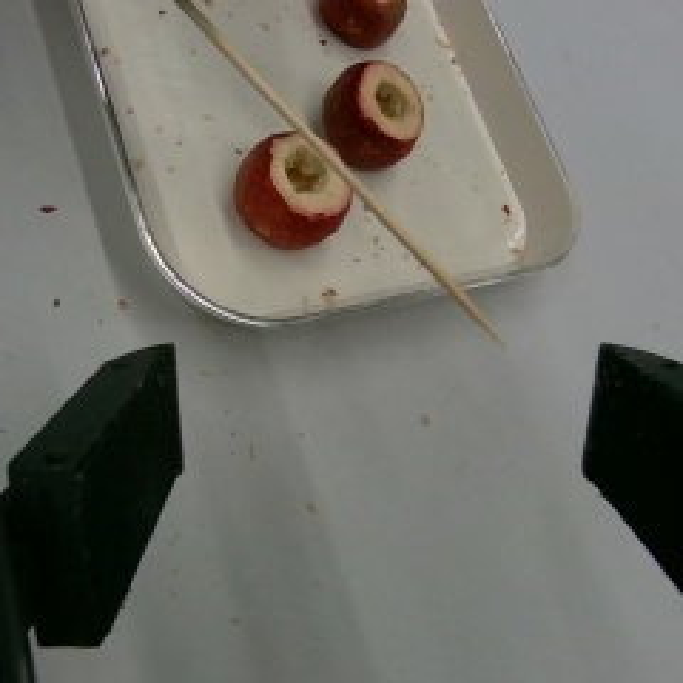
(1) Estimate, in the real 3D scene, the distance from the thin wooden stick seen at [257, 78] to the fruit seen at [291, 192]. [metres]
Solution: 0.045
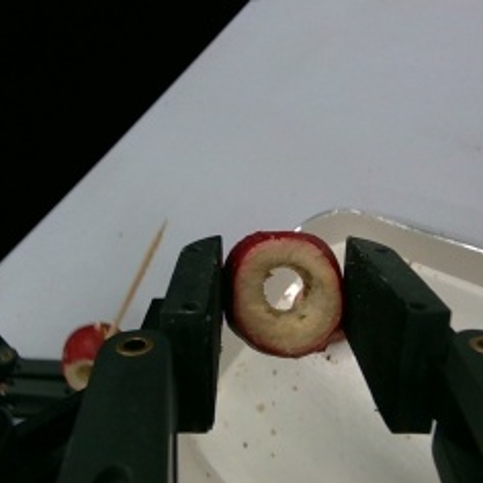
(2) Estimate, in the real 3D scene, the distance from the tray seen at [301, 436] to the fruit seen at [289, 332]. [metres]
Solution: 0.124
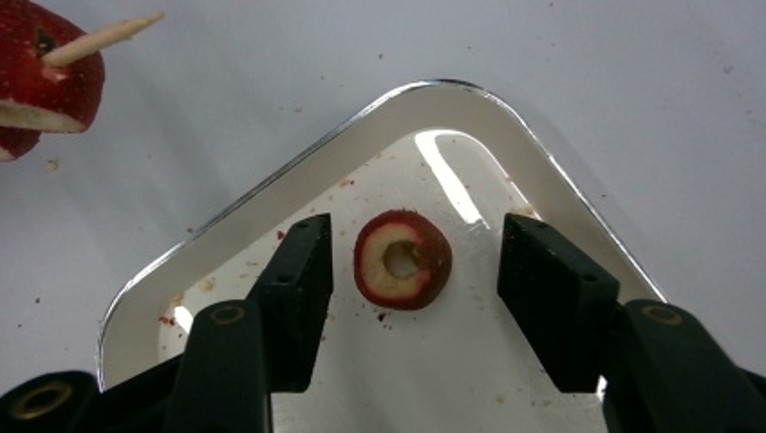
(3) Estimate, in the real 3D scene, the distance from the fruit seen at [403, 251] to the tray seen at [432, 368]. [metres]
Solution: 0.041
